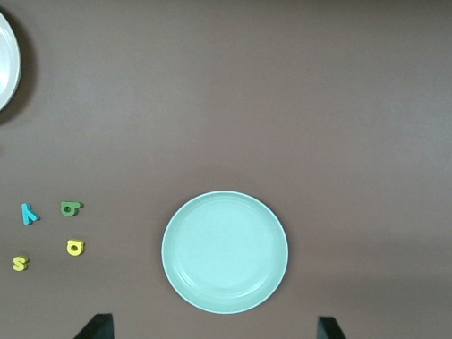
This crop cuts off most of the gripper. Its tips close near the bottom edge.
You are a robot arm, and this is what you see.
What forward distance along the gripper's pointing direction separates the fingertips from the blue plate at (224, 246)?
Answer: 0.393 m
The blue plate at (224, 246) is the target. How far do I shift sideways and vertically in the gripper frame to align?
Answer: 0.013 m left / 0.064 m down
